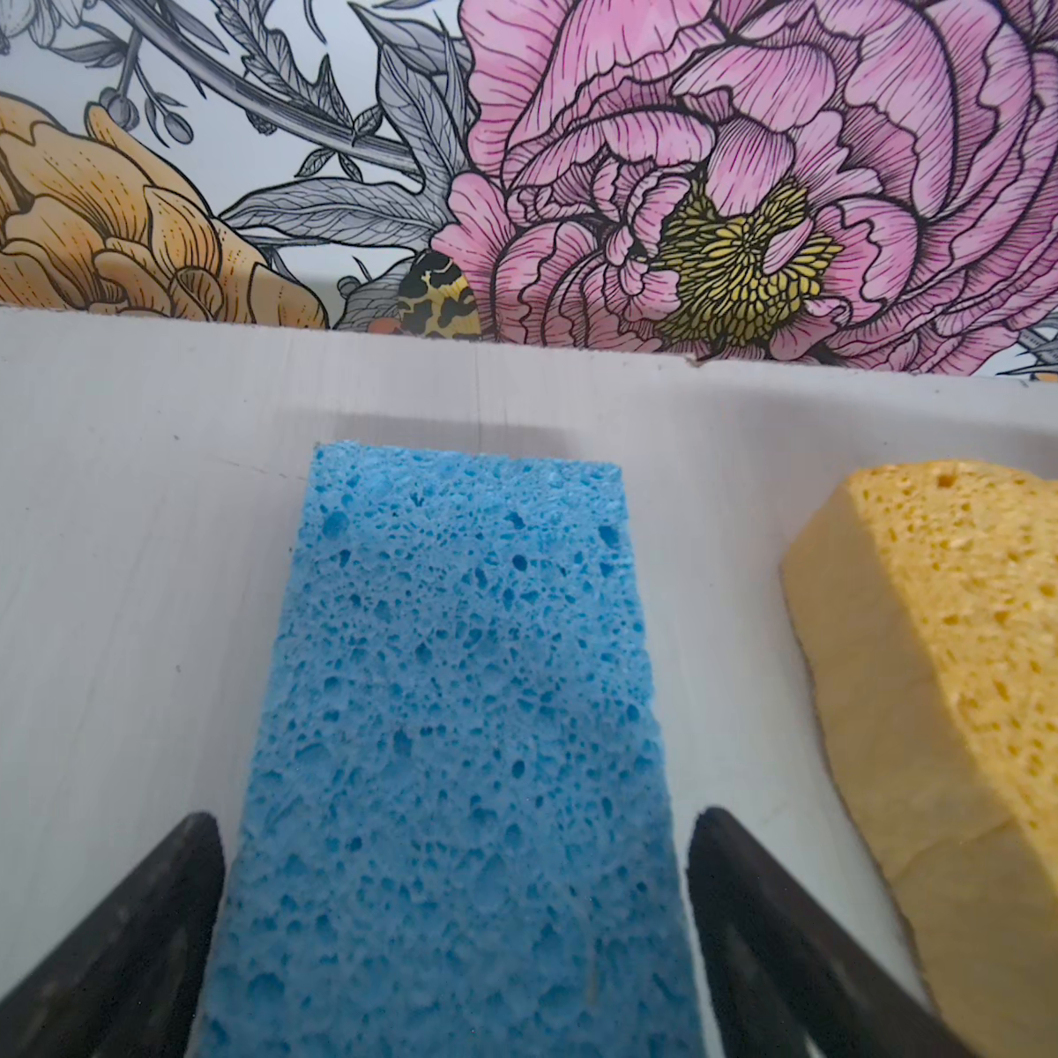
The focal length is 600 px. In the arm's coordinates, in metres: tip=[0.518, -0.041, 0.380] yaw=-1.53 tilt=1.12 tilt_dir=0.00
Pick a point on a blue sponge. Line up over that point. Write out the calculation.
Blue sponge: pixel (459, 733)
Spot straight below the gripper: (452, 858)
Offset right in the image: about 0.001 m
Offset up in the image: about 0.019 m
Image right, in the arm's axes = (cos(yaw), sin(yaw)) = (cos(-1.53), sin(-1.53)) = (0.041, -0.999)
Image up, in the arm's axes = (-sin(yaw), cos(yaw)) = (0.999, 0.041)
Move = offset right * image right + offset up * image up = 0.001 * (0.041, -0.999) + 0.019 * (0.999, 0.041) = (0.019, 0.000) m
Target = tip + move = (0.518, -0.041) + (0.019, 0.000) = (0.537, -0.041) m
Distance to move = sqrt(0.019^2 + 0.000^2) = 0.019 m
Lined up before moving (within 0.02 m)? 0.019 < 0.02, so yes
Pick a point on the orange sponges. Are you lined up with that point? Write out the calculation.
Orange sponges: pixel (990, 733)
Spot straight below the gripper: (452, 858)
Offset right in the image: about 0.087 m
Offset up in the image: about 0.014 m
Image right, in the arm's axes = (cos(yaw), sin(yaw)) = (cos(-1.53), sin(-1.53)) = (0.041, -0.999)
Image up, in the arm's axes = (-sin(yaw), cos(yaw)) = (0.999, 0.041)
Move = offset right * image right + offset up * image up = 0.087 * (0.041, -0.999) + 0.014 * (0.999, 0.041) = (0.018, -0.086) m
Target = tip + move = (0.518, -0.041) + (0.018, -0.086) = (0.536, -0.127) m
Distance to move = sqrt(0.018^2 + (-0.086)^2) = 0.088 m
Lined up (within 0.02 m)? 0.088 >= 0.02, so no
